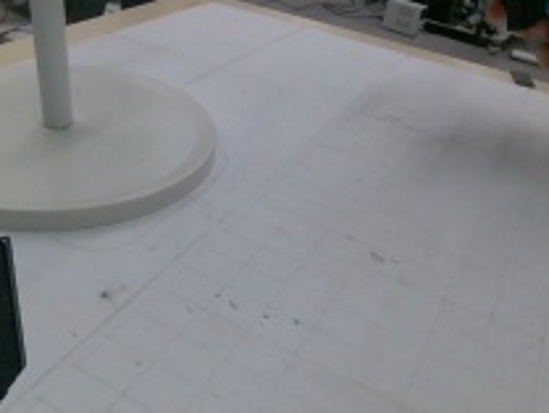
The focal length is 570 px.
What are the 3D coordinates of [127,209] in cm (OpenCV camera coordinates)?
(-8.1, 0.1, 30.8)

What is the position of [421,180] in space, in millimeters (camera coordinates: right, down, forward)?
(102, -18, 407)

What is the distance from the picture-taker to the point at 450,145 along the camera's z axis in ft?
1.526

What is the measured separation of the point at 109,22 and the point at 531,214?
1.510 ft

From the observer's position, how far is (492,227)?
1.209 feet

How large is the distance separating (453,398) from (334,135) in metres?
0.252

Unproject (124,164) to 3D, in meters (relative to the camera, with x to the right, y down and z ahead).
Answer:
(-0.091, -0.025, 0.340)

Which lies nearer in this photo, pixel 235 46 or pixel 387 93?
pixel 387 93

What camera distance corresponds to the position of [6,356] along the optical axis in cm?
8.6

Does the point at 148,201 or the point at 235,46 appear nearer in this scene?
the point at 148,201

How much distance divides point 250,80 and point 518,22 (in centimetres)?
23.5

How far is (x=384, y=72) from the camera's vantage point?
0.602 metres

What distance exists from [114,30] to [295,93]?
0.708 ft

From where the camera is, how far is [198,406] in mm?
215

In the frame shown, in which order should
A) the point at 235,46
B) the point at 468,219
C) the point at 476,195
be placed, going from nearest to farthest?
the point at 468,219 < the point at 476,195 < the point at 235,46

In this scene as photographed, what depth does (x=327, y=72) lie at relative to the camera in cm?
57.5

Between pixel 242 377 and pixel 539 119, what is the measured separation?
439mm

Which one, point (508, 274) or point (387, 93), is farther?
point (387, 93)

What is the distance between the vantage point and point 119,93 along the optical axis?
42.9 cm

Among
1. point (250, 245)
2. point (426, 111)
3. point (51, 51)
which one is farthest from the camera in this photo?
point (426, 111)

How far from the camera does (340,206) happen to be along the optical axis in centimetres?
36.0

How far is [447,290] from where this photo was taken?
11.99 inches

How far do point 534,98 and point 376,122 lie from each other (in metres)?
0.218
